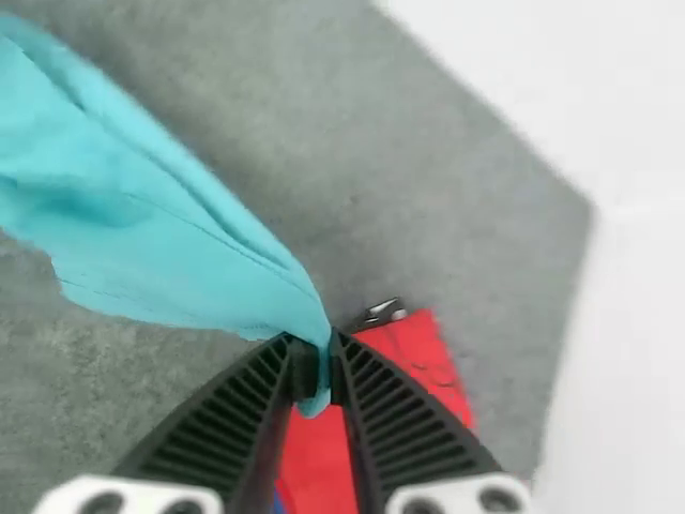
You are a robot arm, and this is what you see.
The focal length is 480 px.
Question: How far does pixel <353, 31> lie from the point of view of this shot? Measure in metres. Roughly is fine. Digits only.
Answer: 0.42

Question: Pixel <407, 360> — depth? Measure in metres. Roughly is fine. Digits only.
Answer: 0.38

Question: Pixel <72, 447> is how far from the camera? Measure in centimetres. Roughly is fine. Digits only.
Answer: 28

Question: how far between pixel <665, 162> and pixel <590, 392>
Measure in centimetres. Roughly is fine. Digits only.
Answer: 26

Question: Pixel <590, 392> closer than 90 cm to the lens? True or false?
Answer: true

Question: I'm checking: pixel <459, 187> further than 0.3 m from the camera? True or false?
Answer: true

